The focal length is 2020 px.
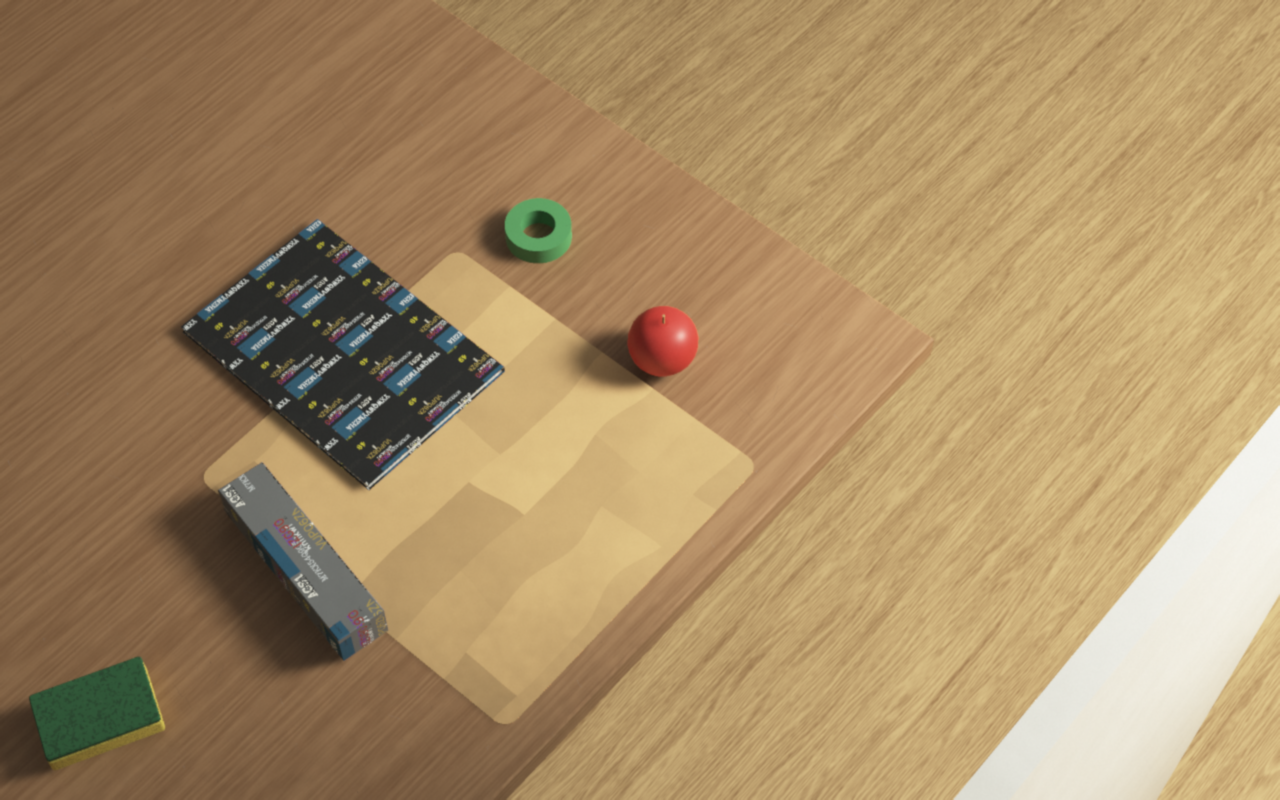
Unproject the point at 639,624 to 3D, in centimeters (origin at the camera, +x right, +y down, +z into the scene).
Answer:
(0.0, 18.3, 164.8)

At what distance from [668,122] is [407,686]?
157.4 centimetres

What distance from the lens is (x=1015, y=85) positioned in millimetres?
3079

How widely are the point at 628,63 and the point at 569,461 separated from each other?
1.481 metres

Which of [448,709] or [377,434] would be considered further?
[377,434]

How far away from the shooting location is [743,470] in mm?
1727

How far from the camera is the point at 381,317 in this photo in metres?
1.798

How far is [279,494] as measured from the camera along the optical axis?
1667mm

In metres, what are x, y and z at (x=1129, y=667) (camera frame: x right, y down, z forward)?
(0.254, 0.139, 1.049)

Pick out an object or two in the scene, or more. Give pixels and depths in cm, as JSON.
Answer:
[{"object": "sponge", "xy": [96, 713], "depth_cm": 157.6}]

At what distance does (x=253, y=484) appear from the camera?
1672 mm

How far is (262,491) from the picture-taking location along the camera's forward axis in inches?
65.67

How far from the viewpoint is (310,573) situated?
1.627 m

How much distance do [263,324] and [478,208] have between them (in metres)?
0.231

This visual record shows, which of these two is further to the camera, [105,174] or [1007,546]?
[1007,546]

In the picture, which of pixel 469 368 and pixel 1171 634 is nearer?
pixel 1171 634

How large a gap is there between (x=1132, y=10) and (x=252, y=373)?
1879mm

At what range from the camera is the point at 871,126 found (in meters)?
3.033
